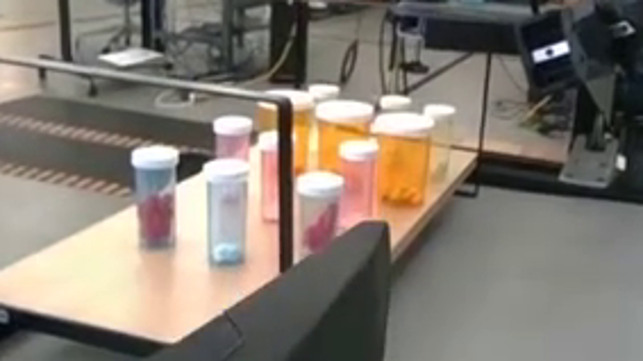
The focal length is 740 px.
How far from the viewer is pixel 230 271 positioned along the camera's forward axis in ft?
1.559

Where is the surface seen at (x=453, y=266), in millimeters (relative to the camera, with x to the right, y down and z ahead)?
(91, 59, 502)

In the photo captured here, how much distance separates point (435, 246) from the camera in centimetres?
53.4

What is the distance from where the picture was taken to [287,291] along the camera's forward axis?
84mm

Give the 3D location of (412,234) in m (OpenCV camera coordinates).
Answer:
(0.066, 0.039, 0.528)

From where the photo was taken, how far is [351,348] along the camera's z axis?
0.282 ft

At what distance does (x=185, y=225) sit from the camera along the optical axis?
0.535 m

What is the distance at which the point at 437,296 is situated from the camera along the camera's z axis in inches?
18.44

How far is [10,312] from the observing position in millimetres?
461

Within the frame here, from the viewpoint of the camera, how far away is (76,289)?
0.468 metres

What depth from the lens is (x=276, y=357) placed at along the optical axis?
6.9 centimetres

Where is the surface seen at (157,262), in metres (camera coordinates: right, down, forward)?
(-0.097, 0.049, 0.489)
